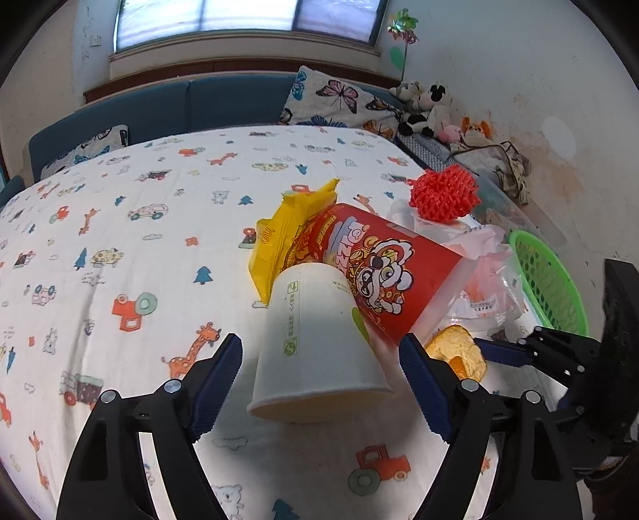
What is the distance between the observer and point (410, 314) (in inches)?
5.26

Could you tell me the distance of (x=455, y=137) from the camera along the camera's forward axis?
93.9cm

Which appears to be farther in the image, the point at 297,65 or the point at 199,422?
the point at 297,65

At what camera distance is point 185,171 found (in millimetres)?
286

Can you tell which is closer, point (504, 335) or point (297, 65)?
point (504, 335)

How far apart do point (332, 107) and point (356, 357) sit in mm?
1150

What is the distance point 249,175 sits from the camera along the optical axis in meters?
0.299

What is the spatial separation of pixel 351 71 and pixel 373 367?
5.502 feet

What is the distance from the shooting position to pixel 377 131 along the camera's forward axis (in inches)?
41.63

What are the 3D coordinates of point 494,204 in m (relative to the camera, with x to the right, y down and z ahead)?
(0.642, -0.249, 0.706)

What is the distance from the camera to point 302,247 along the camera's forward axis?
17.8 centimetres

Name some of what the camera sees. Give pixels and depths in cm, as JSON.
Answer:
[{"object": "blue sofa", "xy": [192, 104], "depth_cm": 81.4}, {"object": "white paper cup", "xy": [315, 344], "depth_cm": 10.9}]

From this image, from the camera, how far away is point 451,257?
13.5 centimetres

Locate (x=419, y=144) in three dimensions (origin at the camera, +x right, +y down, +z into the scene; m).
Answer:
(0.521, -0.665, 1.079)

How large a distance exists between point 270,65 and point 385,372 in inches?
60.15

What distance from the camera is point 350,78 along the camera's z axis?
1184mm

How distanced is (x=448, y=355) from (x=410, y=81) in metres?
1.718

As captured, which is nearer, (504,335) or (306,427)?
(306,427)
